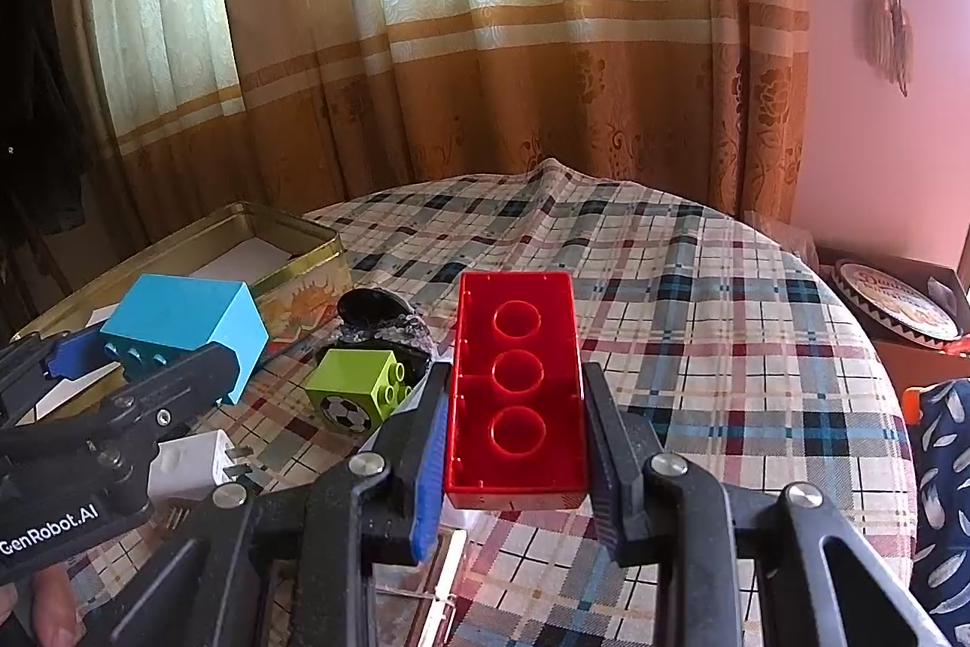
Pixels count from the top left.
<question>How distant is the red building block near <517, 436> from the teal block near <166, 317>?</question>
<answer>0.139 metres</answer>
